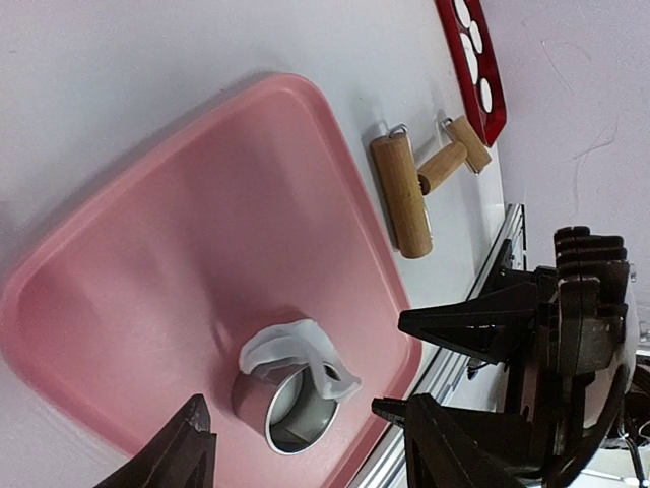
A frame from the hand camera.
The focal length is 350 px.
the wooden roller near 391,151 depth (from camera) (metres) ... 0.251
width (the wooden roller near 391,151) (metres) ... 0.029
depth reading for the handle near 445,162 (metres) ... 0.308
